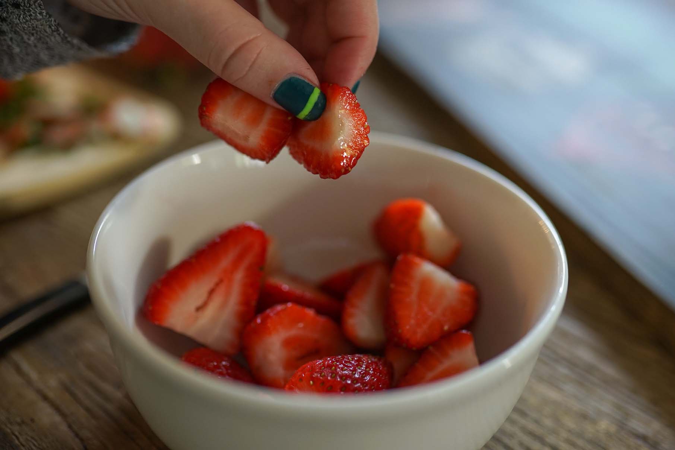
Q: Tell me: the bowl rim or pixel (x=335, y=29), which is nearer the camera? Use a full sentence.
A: Of pixel (x=335, y=29) and the bowl rim, the one nearer the lens is the bowl rim.
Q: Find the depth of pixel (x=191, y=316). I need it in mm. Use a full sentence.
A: Along the camera's viewing axis, pixel (x=191, y=316) is 331 mm out.
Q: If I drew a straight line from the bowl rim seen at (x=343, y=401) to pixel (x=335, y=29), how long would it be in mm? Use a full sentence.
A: The segment joining the bowl rim seen at (x=343, y=401) and pixel (x=335, y=29) has a length of 163 mm.
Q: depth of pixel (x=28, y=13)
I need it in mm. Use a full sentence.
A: Measured from the camera, pixel (x=28, y=13) is 335 mm away.
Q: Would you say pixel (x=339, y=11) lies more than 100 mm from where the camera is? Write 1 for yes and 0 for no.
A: 1
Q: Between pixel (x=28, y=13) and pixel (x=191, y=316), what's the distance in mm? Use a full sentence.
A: Going straight from pixel (x=28, y=13) to pixel (x=191, y=316) covers 130 mm.
